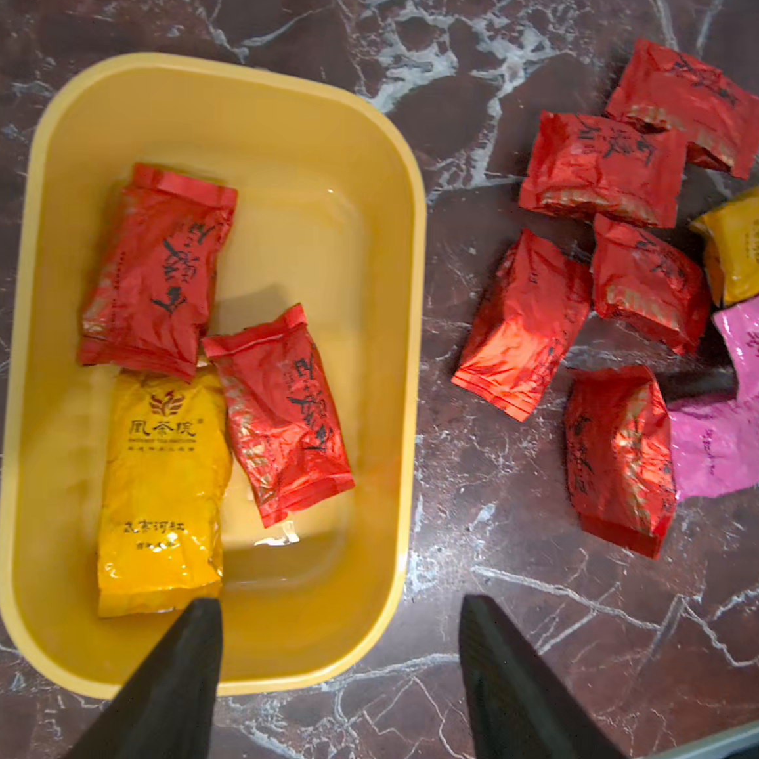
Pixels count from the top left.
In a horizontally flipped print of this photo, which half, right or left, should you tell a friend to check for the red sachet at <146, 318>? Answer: Right
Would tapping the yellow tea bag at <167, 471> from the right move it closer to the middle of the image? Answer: No
